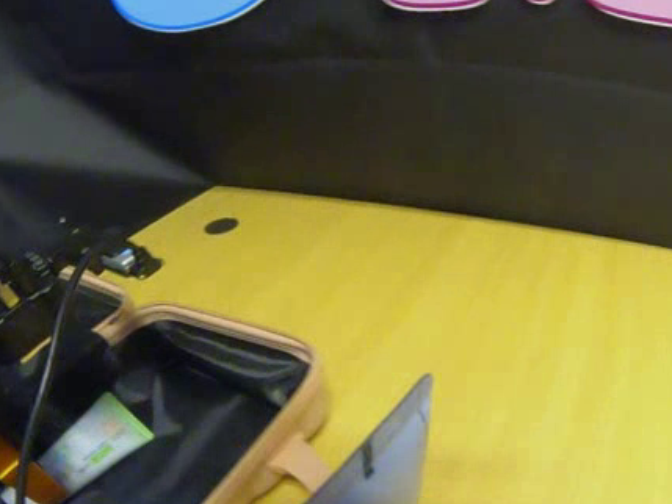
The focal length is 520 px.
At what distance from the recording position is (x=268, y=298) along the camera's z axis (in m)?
0.60

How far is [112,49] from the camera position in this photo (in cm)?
73.5

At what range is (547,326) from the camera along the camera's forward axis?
476 mm

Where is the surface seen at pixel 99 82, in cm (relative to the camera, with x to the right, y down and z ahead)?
(-43.3, -36.5, 80.7)

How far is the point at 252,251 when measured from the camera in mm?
718

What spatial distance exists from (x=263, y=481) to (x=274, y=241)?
45.3 centimetres

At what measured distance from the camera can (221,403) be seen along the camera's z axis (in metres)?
0.41

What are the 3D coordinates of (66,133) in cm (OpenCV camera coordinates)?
(-50.4, -26.3, 82.5)

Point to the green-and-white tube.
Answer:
(93,443)

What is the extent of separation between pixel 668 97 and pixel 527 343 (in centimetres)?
34.7

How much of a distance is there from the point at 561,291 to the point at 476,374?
172mm

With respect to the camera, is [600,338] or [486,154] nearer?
[600,338]

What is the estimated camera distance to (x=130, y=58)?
738 mm

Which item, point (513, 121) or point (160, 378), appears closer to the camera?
point (160, 378)

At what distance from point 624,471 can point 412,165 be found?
51.1 cm

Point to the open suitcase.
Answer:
(279, 409)

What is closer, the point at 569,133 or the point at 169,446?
the point at 169,446

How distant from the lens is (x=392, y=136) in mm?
661

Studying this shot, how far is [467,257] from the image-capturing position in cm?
61.3
